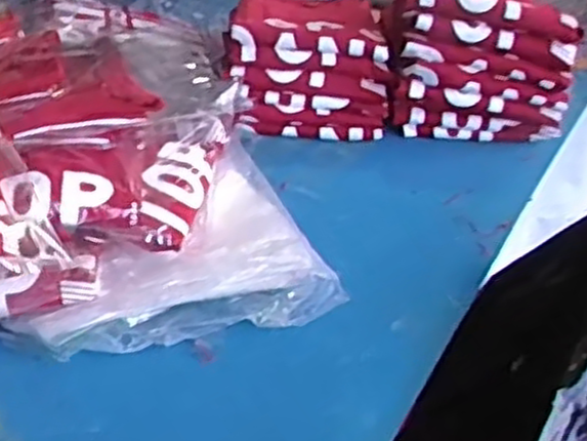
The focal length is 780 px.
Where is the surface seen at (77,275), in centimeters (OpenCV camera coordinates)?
(-17.8, 4.5, 63.9)

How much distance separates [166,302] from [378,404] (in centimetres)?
19.2

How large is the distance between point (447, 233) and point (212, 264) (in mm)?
259

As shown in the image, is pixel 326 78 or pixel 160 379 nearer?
pixel 160 379

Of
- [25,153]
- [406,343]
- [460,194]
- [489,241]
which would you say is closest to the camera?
[406,343]

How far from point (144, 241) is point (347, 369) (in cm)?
21.9

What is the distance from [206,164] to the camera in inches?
30.92

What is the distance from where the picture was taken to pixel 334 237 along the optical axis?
78.4 cm

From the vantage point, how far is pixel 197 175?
77.6 cm

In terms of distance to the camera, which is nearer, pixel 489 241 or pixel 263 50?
pixel 489 241

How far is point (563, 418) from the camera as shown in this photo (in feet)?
1.82

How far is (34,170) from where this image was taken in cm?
67.5

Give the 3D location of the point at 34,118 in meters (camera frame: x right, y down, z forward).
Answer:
(-0.236, -0.093, 0.706)

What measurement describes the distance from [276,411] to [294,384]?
0.084ft

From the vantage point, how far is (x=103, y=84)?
757mm

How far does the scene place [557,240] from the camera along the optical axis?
0.76 meters

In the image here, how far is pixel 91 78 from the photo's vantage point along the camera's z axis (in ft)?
2.49

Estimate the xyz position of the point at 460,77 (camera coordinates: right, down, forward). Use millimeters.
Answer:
(187, -160, 894)

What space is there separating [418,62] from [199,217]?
319 millimetres

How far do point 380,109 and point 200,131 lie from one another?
9.13 inches

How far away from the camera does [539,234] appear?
1354 mm

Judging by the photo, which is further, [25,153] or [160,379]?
[25,153]

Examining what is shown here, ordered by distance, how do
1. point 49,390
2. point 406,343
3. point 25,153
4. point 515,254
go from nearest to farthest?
point 49,390 < point 406,343 < point 25,153 < point 515,254
